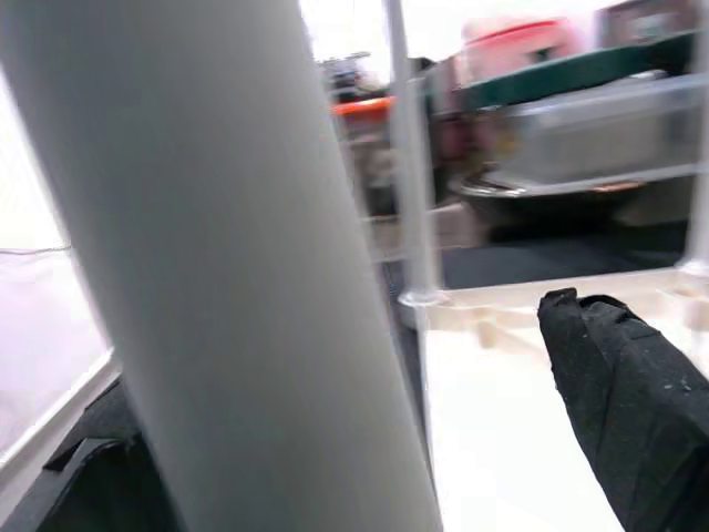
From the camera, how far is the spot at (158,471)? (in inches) 2.5 in
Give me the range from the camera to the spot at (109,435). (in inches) 2.4 in
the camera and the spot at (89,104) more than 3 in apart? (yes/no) No
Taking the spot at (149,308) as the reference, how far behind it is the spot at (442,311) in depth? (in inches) 17.4 in
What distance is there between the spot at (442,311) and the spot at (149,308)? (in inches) 18.2 in
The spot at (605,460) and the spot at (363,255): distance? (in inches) 2.1 in
